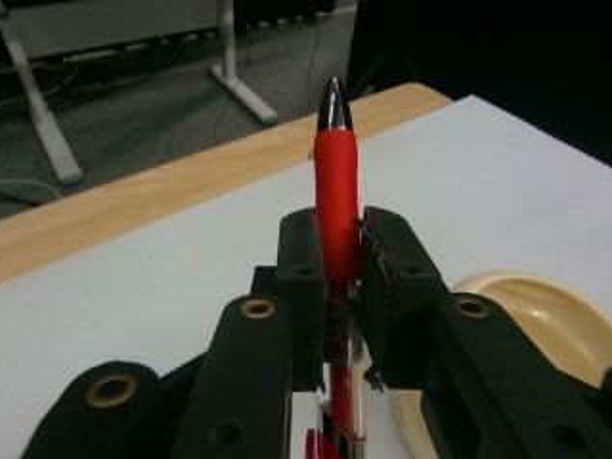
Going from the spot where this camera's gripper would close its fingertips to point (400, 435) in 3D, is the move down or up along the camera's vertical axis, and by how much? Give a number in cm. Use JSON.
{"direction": "down", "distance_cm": 11.9}

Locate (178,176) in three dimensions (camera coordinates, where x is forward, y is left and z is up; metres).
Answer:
(0.441, 0.136, 0.056)

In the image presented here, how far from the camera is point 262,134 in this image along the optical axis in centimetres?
51.0

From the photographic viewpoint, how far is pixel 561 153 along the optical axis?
493 mm

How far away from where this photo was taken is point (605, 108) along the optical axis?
0.79 metres

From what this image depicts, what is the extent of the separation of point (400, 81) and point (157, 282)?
1.40m

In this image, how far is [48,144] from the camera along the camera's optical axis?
1.39m

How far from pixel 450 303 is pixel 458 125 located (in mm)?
501

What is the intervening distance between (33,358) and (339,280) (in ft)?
0.87

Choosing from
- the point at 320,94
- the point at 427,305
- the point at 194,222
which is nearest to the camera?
the point at 427,305

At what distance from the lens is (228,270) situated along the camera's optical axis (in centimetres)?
33.4

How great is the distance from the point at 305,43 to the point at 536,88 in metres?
1.54

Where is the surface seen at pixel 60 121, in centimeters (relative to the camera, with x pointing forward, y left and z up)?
(154.8, 92.9, 40.8)

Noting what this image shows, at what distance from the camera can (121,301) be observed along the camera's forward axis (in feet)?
1.00

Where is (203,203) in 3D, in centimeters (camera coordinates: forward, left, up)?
(38.6, 9.5, 2.4)

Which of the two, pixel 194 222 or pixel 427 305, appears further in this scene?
pixel 194 222

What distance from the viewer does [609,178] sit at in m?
0.47

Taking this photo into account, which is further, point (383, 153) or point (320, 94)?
point (320, 94)

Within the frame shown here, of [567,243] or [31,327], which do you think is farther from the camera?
[567,243]

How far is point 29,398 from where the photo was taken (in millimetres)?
252

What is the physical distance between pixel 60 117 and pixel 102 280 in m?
1.54

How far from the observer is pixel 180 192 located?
42.5 centimetres

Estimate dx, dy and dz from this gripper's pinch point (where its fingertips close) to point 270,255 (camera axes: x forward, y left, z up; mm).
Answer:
(235, 38, -14)

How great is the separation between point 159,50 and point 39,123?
0.77 meters

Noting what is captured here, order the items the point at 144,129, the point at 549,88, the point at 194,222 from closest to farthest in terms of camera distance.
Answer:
the point at 194,222, the point at 549,88, the point at 144,129

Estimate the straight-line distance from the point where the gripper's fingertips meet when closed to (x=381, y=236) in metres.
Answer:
0.03

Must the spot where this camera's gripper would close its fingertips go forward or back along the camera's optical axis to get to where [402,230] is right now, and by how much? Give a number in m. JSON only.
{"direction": "back", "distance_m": 0.023}
